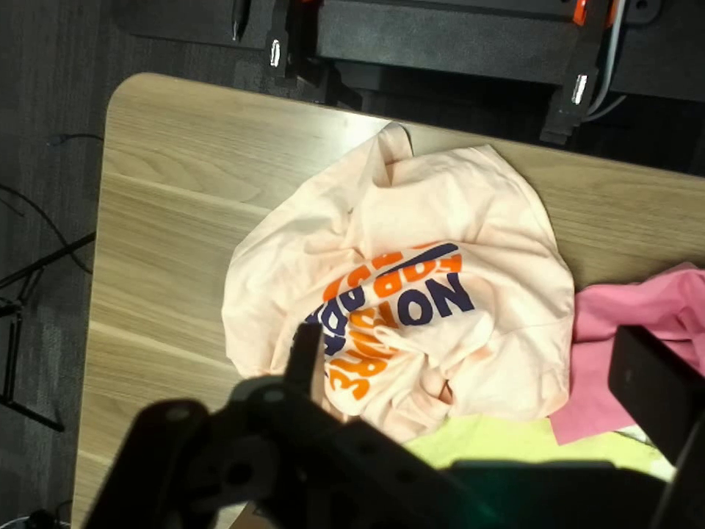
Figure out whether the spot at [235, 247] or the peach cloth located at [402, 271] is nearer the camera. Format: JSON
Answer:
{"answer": "peach cloth located at [402, 271]"}
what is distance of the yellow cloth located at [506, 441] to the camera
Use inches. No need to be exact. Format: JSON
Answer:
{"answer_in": 19}
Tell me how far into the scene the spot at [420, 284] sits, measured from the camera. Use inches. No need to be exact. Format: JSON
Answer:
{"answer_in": 17}
